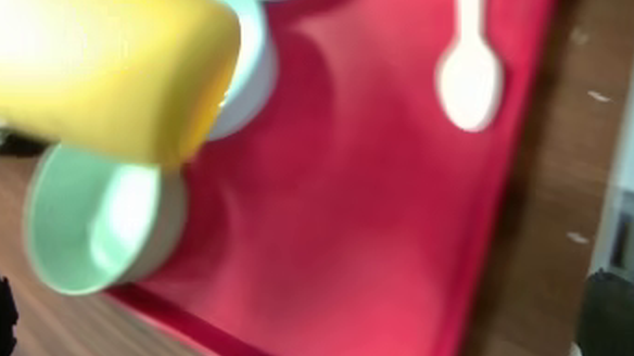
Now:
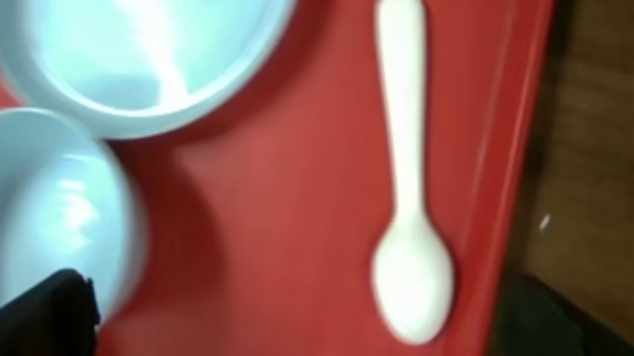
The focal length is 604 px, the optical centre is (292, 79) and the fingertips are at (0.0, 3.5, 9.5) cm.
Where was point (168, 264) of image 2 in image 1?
[289, 92]
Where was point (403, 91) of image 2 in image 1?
out of view
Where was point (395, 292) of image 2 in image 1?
[455, 91]
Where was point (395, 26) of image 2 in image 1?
out of view
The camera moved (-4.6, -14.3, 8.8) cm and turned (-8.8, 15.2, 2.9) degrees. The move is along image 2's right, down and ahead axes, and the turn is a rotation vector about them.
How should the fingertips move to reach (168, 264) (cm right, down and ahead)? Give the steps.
In image 1: (289, 92)
Lens distortion: small
Corrected for the turn = (289, 92) rotated by (8.8, -15.2, -2.9) degrees = (122, 1)
Disparity in y = 1 - 264 = -263 px
Pixels from centre = 1 - 79 = -78 px
Depth = (focal length * move down - pixels from centre * move ahead) / disparity = (604 * (-14.3) - (-78) * 8.8) / (-263) = (-8637.2 - (-686.4)) / (-263) = -7950.8 / (-263) = 30.2 cm
Right of the camera = (x - centre x) * depth / focal length = (168 - 292) * 30.2 / 604 = -6.2 cm
Down from the camera = (y - centre y) * depth / focal length = (264 - 79) * 30.2 / 604 = 9.2 cm
From the fingertips = (right, down, depth) - fingertips = (-6.2, 9.2, 30.2) - (0.0, 3.5, 9.5) = (-6.2, 5.7, 20.7) cm
Between the fingers? no
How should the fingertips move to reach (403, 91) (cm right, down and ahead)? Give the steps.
In image 1: out of view, so can't triangulate
Depth by eye ≈ 27.7 cm
Right of the camera = (x - centre x) * depth / focal length = (403 - 292) * 27.7 / 604 = 5.1 cm
Down from the camera = (y - centre y) * depth / focal length = (91 - 79) * 27.7 / 604 = 0.6 cm
From the fingertips = (right, down, depth) - fingertips = (5.1, 0.6, 27.7) - (0.0, 3.5, 9.5) = (5.1, -2.9, 18.2) cm
Between the fingers? no
